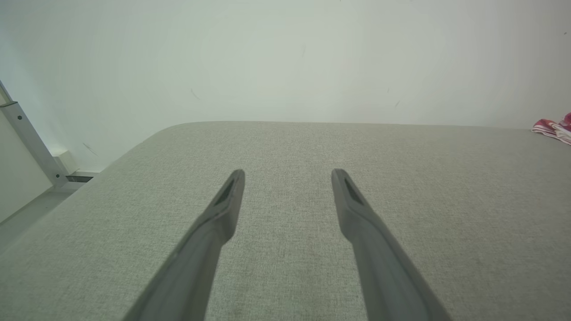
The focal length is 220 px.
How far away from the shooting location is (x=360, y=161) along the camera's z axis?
320 mm

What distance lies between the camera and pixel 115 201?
27.4 centimetres

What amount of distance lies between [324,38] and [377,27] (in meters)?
0.13

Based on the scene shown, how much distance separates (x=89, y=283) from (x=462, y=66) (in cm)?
83.6

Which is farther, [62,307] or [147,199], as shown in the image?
[147,199]

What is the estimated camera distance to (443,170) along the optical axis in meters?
0.30

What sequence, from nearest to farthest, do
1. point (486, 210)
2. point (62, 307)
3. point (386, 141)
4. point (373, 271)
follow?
1. point (373, 271)
2. point (62, 307)
3. point (486, 210)
4. point (386, 141)

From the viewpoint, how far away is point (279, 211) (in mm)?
245

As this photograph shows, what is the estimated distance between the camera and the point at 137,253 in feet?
0.69

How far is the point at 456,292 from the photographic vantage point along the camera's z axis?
17.2 centimetres

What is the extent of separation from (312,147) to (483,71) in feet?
1.86

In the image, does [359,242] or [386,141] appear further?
[386,141]

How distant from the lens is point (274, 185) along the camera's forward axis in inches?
11.01

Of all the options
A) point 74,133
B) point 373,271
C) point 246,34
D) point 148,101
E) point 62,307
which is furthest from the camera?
point 74,133

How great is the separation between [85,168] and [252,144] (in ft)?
2.81

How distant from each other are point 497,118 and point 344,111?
454 millimetres

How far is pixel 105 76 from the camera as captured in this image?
2.089ft

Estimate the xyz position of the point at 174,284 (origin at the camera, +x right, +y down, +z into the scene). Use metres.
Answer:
(-0.031, 0.032, 0.058)

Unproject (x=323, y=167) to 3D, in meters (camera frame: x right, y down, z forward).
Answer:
(0.055, -0.003, 0.309)

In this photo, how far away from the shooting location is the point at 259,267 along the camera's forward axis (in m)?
0.20

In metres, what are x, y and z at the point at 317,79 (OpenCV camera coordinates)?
(0.089, -0.253, 0.601)

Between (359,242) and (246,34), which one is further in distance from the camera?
(246,34)

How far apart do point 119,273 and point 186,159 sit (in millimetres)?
189
